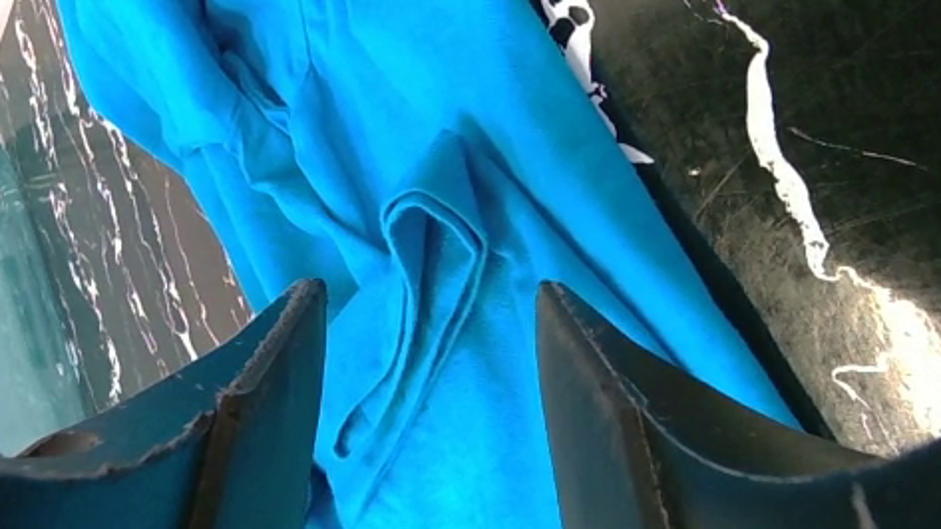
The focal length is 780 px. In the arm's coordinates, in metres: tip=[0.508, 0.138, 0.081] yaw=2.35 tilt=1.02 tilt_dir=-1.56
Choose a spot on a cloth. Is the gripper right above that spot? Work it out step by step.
Cloth: at (295, 16)
Going straight down, the gripper lands at: (604, 245)
Error right in the picture ≈ -0.129 m
Error up in the picture ≈ 0.053 m
Picture right, in the arm's axes = (cos(yaw), sin(yaw)) = (cos(2.35), sin(2.35)) = (-0.703, 0.711)
Picture up, in the arm's axes = (-sin(yaw), cos(yaw)) = (-0.711, -0.703)
Move = error right × picture right + error up × picture up = -0.129 × (-0.703, 0.711) + 0.053 × (-0.711, -0.703) = (0.053, -0.129) m
New position = tip + move = (0.508, 0.138) + (0.053, -0.129) = (0.561, 0.009) m
Distance to move = √(0.053² + (-0.129)²) = 0.139 m
Lined up (within 0.02 m)? 0.139 ≥ 0.02, so no
